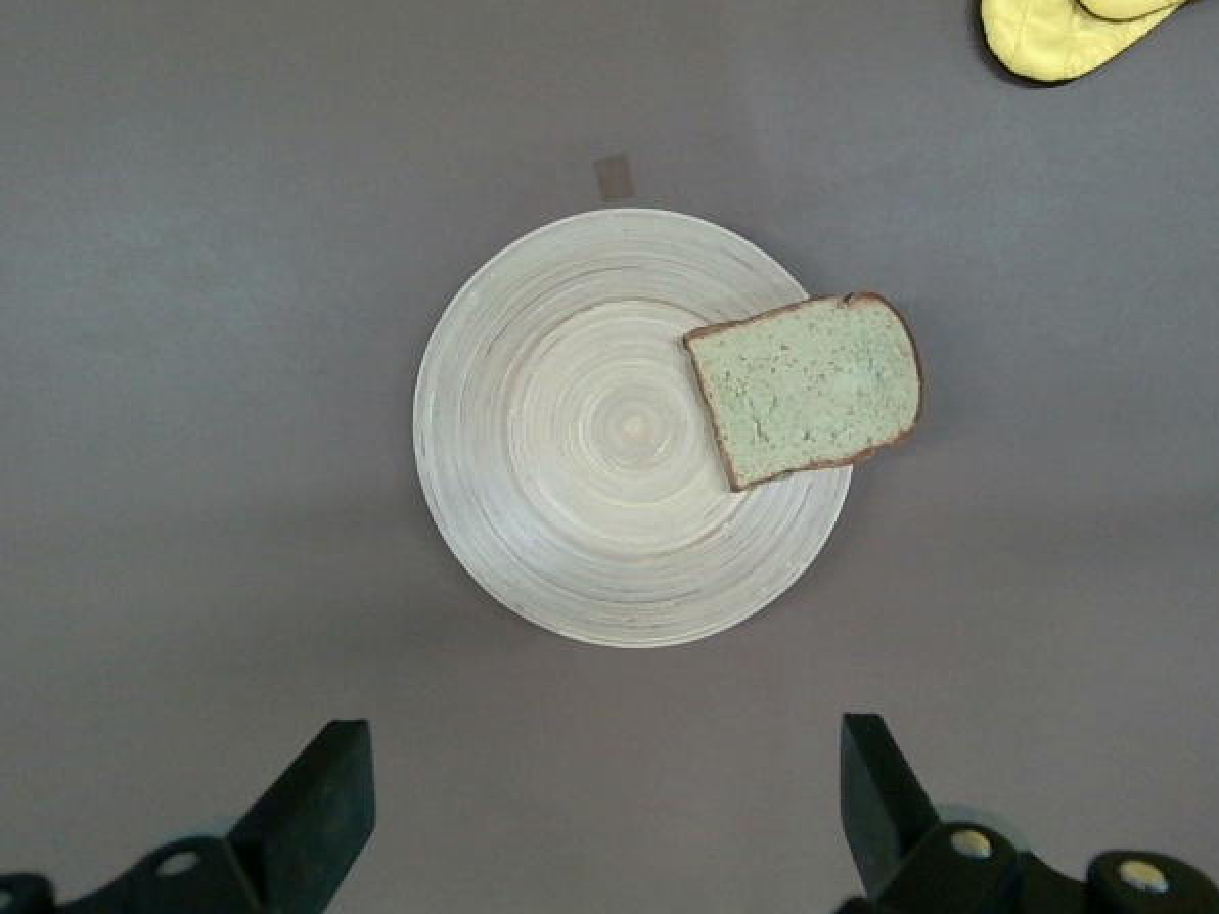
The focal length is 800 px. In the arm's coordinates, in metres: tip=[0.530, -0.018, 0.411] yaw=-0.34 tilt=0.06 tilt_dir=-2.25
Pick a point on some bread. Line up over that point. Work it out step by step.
Bread: pixel (810, 383)
Where the gripper would land: (658, 436)
Error right in the picture: about 0.101 m
Error up in the picture: about 0.040 m
Picture right, in the arm's axes = (cos(yaw), sin(yaw)) = (cos(-0.34), sin(-0.34)) = (0.943, -0.333)
Picture up, in the arm's axes = (-sin(yaw), cos(yaw)) = (0.333, 0.943)
Move = error right * picture right + error up * picture up = 0.101 * (0.943, -0.333) + 0.040 * (0.333, 0.943) = (0.109, 0.004) m
Goal = tip + move = (0.530, -0.018) + (0.109, 0.004) = (0.639, -0.014) m
Distance to move = sqrt(0.109^2 + 0.004^2) = 0.109 m
Lined up to begin with (within 0.02 m)? 0.109 >= 0.02, so no
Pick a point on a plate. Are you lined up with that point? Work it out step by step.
Plate: pixel (569, 469)
Where the gripper would land: (658, 436)
Error right in the picture: about -0.064 m
Error up in the picture: about -0.023 m
Picture right, in the arm's axes = (cos(yaw), sin(yaw)) = (cos(-0.34), sin(-0.34)) = (0.943, -0.333)
Picture up, in the arm's axes = (-sin(yaw), cos(yaw)) = (0.333, 0.943)
Move = error right * picture right + error up * picture up = -0.064 * (0.943, -0.333) + (-0.023) * (0.333, 0.943) = (-0.068, 0.000) m
Goal = tip + move = (0.530, -0.018) + (-0.068, 0.000) = (0.462, -0.018) m
Distance to move = sqrt((-0.068)^2 + 0.000^2) = 0.068 m
Lined up (within 0.02 m)? 0.068 >= 0.02, so no
